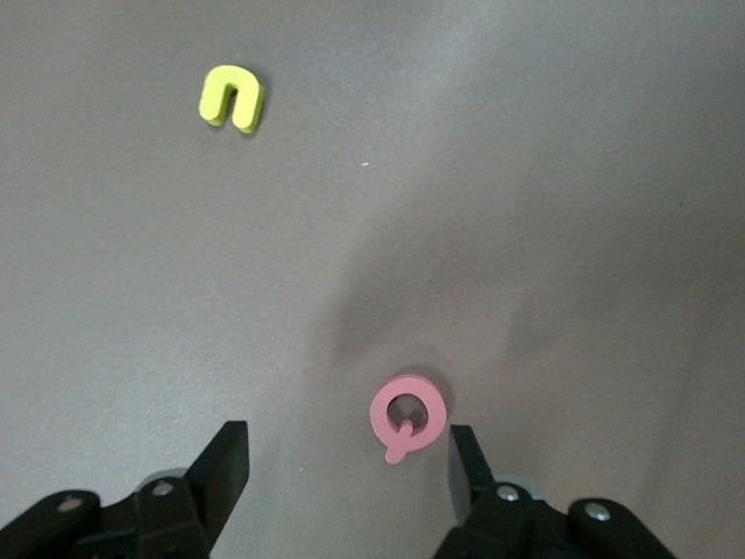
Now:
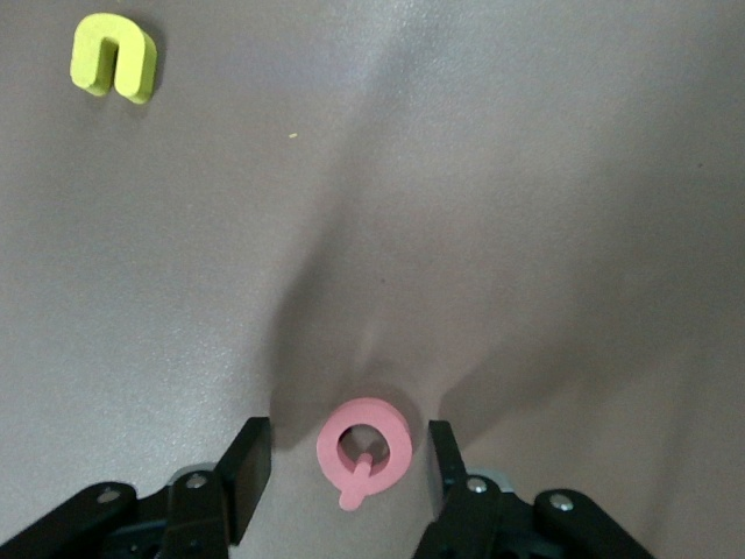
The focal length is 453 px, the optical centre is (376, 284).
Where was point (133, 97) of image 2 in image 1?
[244, 128]
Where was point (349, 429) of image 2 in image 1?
[396, 397]
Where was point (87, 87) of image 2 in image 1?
[210, 120]
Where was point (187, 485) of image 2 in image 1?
on the gripper
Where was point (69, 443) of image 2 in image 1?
[167, 399]
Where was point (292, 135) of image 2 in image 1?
[365, 164]
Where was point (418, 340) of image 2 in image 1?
[454, 330]
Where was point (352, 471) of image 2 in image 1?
[397, 431]
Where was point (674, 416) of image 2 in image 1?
[656, 402]
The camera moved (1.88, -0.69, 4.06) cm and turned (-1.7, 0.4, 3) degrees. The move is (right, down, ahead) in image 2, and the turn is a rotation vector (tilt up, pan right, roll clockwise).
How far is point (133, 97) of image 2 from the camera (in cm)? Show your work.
In image 1: (244, 128)
Lens distortion: small
With the camera's turn undone = (244, 128) rotated by (1.7, -0.4, -3) degrees = (231, 120)
Parallax in x = 231 - 133 = 98 px
Pixels from centre = 231 - 376 = -145 px
Depth = (focal length * move right - pixels from centre * move ahead) / parallax = (453 * 1.88 - (-145) * 4.06) / 98 = (851.64 - (-588.7)) / 98 = 1440.34 / 98 = 14.7 cm
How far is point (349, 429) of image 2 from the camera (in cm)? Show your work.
In image 1: (396, 397)
Lens distortion: small
With the camera's turn undone = (396, 397) rotated by (1.7, -0.4, -3) degrees = (398, 382)
Parallax in x = 398 - 349 = 49 px
Pixels from centre = 398 - 376 = 22 px
Depth = (focal length * move right - pixels from centre * move ahead) / parallax = (453 * 1.88 - 22 * 4.06) / 49 = (851.64 - 89.32) / 49 = 762.32 / 49 = 15.6 cm
